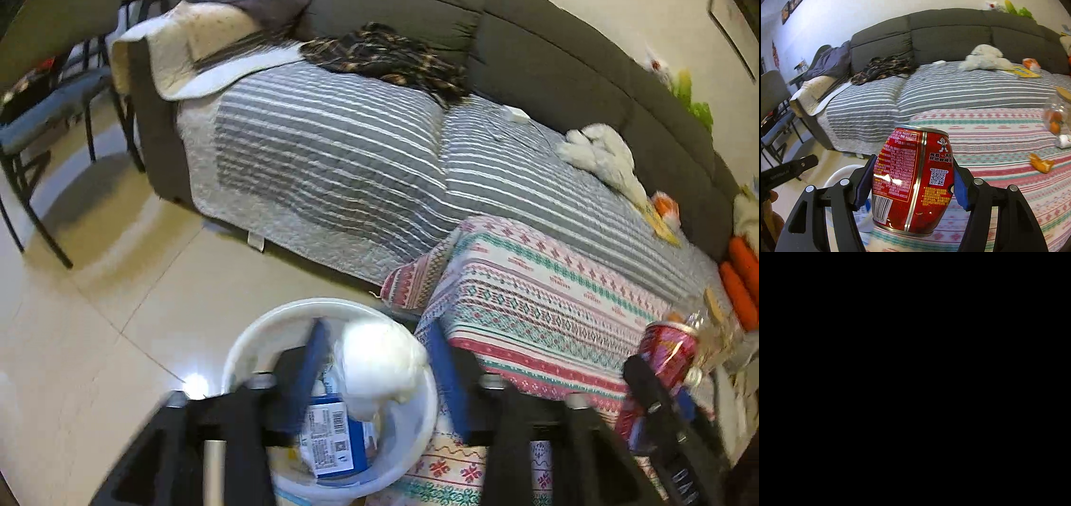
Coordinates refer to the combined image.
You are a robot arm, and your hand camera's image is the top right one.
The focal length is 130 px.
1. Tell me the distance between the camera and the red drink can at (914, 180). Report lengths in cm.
8.0
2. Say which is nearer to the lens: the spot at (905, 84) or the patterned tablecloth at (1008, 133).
patterned tablecloth at (1008, 133)
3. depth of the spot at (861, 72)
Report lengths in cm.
76.5
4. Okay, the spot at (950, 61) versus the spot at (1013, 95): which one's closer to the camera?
spot at (1013, 95)
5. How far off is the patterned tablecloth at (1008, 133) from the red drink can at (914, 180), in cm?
31.9
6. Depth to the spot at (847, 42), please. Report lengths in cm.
85.7
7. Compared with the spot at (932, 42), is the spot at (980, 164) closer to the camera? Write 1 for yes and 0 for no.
1
